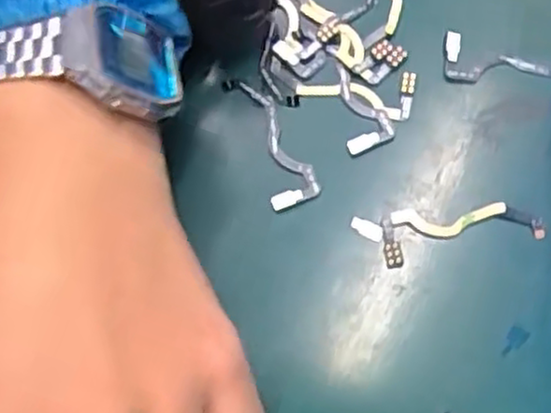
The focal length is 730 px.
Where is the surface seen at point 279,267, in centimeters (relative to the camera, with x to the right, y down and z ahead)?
(0.1, 2.1, 24.9)

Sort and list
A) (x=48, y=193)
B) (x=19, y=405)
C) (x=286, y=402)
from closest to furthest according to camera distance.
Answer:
1. (x=19, y=405)
2. (x=48, y=193)
3. (x=286, y=402)

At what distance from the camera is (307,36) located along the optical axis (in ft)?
0.887

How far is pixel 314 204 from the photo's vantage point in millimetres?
253

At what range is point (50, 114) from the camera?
20.4 cm

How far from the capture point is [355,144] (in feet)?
0.841

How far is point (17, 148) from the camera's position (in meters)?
0.198

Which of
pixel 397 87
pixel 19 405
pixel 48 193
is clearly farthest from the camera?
pixel 397 87

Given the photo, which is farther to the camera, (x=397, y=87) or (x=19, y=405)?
(x=397, y=87)

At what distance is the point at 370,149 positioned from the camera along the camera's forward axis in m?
0.256

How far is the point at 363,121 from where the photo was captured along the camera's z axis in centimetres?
26.0

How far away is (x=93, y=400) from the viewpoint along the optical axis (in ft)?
0.576

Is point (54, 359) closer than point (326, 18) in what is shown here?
Yes

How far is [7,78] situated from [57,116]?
0.060 ft

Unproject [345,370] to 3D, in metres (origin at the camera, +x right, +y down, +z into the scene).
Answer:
(0.023, 0.053, 0.237)

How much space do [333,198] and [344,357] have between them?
0.178 feet

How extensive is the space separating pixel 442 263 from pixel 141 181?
0.337ft

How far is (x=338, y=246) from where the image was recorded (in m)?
0.249

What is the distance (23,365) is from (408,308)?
122 mm

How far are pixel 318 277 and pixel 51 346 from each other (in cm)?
9.6

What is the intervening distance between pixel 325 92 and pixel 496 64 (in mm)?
63

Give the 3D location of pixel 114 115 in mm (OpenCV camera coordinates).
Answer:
(-46, -26, 213)

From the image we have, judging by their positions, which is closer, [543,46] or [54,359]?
[54,359]
